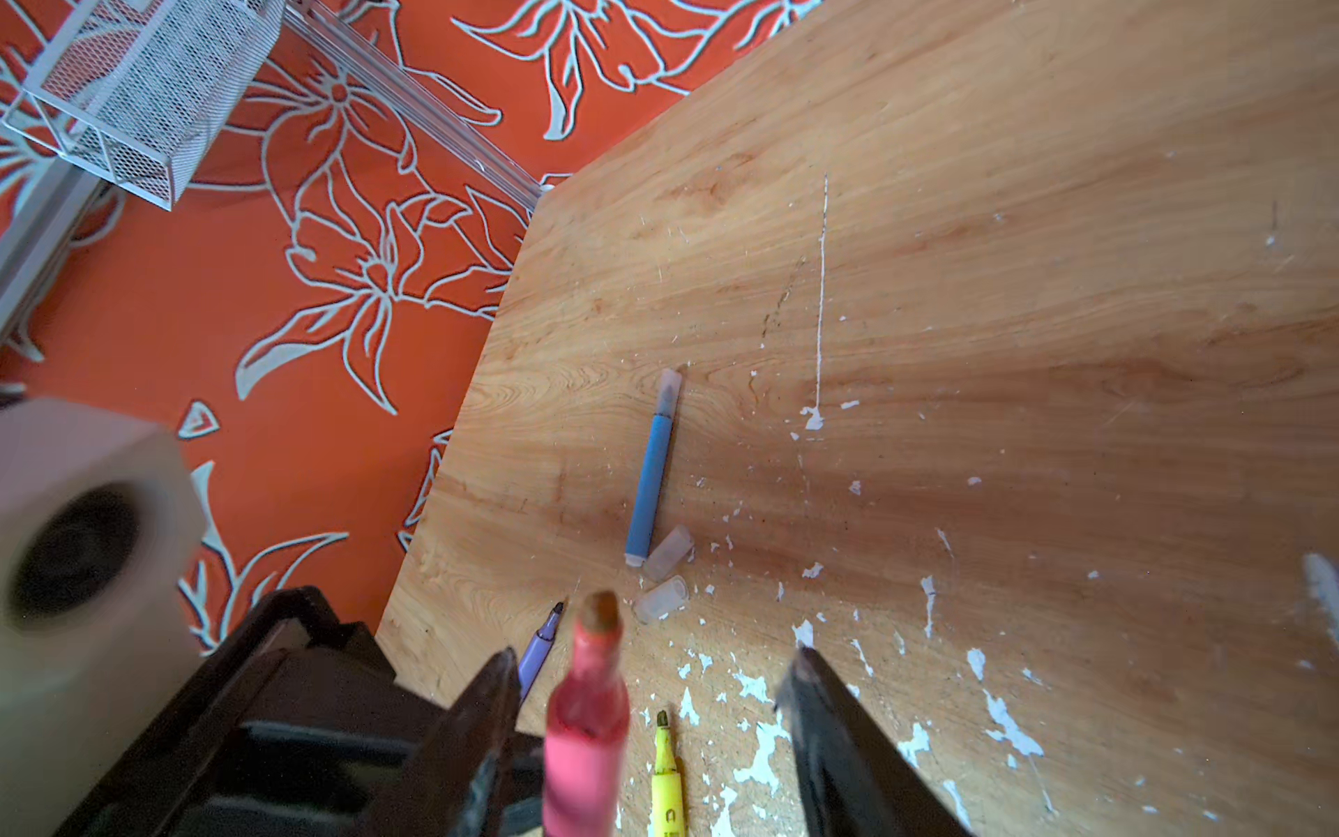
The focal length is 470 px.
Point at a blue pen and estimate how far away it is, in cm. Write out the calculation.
Position in the image: (657, 446)
Edge pixels: (633, 566), (671, 370)
Size in the image = √((671 − 633)² + (566 − 370)²) = 200 px
True size ≈ 13.6 cm
Distance = focal length × true size ÷ size in the image = 470 × 13.6 ÷ 200 = 32.0 cm
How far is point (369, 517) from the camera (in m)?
0.65
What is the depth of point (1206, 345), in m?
0.17
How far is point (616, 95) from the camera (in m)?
0.59
